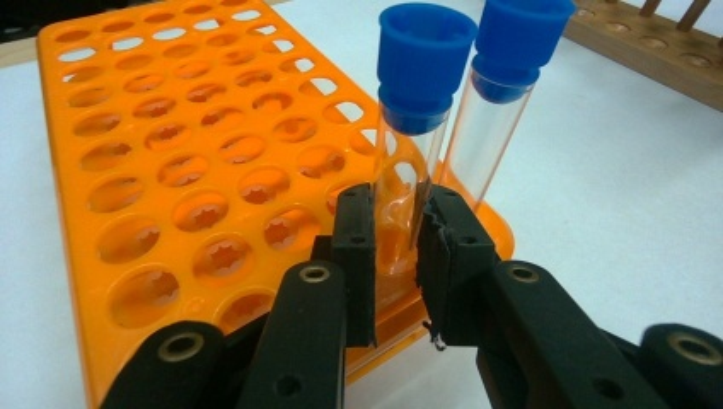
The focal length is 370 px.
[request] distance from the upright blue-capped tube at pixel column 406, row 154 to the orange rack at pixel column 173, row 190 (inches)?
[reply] 3.8 inches
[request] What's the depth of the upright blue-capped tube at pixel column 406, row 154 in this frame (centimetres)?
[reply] 6.7 centimetres
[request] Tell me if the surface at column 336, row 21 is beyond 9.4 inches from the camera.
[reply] yes
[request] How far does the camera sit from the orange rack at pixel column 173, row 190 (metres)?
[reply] 0.128 metres
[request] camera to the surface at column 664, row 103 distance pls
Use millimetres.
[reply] 248 millimetres
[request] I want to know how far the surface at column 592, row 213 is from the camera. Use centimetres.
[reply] 18.6 centimetres
